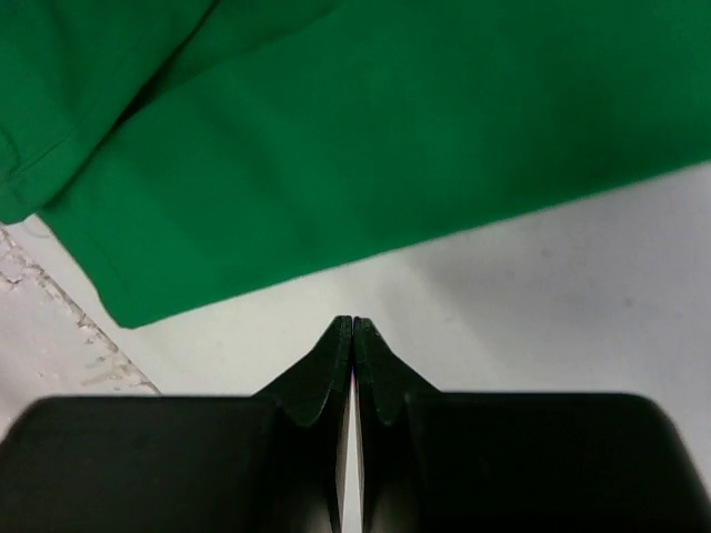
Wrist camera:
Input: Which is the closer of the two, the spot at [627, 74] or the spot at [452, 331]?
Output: spot at [627, 74]
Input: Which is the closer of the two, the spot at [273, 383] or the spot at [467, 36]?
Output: spot at [273, 383]
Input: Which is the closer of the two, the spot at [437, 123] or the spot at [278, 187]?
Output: spot at [437, 123]
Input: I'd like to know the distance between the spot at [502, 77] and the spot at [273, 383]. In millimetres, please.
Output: 110
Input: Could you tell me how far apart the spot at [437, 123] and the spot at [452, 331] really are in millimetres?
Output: 92
